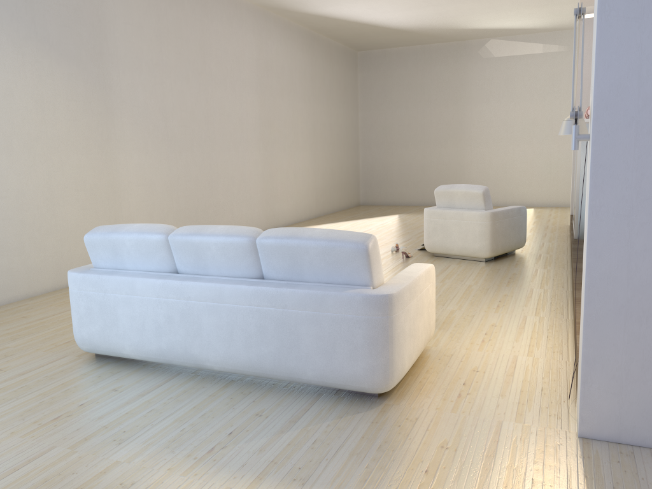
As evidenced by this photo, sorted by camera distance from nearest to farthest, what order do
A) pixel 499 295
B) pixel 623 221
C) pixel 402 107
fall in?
pixel 623 221 < pixel 499 295 < pixel 402 107

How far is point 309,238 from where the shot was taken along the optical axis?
289 cm

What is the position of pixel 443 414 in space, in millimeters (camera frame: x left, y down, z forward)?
(-560, 811, 2690)

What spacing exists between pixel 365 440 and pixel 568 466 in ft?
2.69

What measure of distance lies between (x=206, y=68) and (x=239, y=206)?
2.06 meters

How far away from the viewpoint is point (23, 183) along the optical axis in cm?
515

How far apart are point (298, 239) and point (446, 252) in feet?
13.0

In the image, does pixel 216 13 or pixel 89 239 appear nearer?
pixel 89 239

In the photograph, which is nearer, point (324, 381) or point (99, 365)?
point (324, 381)

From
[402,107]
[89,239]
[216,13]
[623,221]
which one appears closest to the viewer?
[623,221]

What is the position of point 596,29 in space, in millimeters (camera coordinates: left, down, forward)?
(-1045, -831, 2183)

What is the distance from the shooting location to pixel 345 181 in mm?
12694

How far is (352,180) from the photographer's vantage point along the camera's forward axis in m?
13.1

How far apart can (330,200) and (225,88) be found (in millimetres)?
4296

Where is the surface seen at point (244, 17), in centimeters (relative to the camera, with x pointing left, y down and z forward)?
(124, -343, 853)

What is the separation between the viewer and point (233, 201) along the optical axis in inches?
332

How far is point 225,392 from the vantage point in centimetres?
302

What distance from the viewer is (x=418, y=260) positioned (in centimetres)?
655

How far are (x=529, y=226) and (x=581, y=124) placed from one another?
6361mm

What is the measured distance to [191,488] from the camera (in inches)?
84.7

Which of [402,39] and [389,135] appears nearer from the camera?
[402,39]

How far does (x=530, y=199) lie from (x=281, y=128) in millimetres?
5805

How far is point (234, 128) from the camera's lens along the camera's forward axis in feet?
27.5
